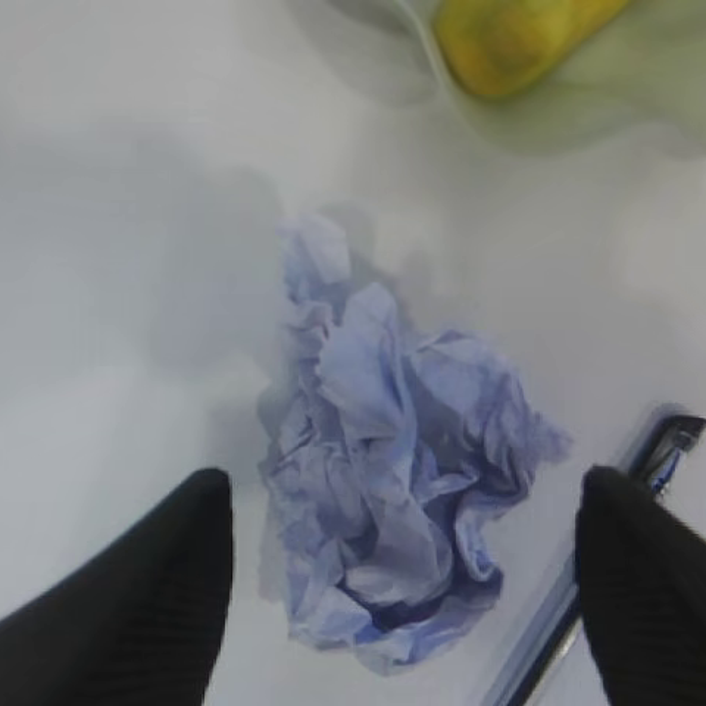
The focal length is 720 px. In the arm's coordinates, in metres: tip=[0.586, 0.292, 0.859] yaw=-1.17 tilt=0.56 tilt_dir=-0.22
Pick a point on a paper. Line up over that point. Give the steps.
Paper: pixel (400, 502)
Going straight down, the gripper lands at: (305, 468)
Offset right in the picture ≈ 0.011 m
Offset up in the picture ≈ -0.002 m
Picture right, in the arm's axes = (cos(yaw), sin(yaw)) = (cos(-1.17), sin(-1.17)) = (0.390, -0.921)
Picture up, in the arm's axes = (-sin(yaw), cos(yaw)) = (0.921, 0.390)
Move = offset right * picture right + offset up * picture up = 0.011 * (0.390, -0.921) + (-0.002) * (0.921, 0.390) = (0.002, -0.011) m
Goal = tip + move = (0.586, 0.292) + (0.002, -0.011) = (0.588, 0.281) m
Distance to move = sqrt(0.002^2 + (-0.011)^2) = 0.011 m
Already lined up (within 0.02 m)? 0.011 < 0.02, so yes
